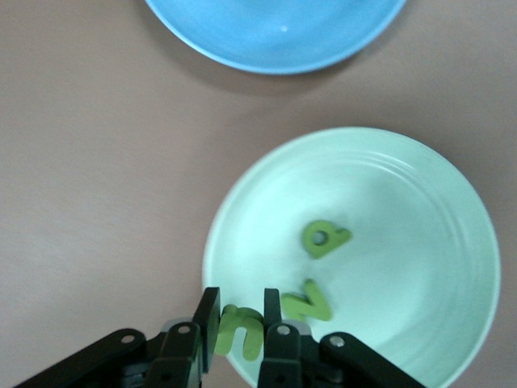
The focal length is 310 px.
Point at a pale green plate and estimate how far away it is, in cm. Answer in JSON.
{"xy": [412, 286], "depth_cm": 23.2}
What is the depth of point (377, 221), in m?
0.229
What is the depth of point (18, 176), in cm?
22.5
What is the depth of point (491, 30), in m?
0.232
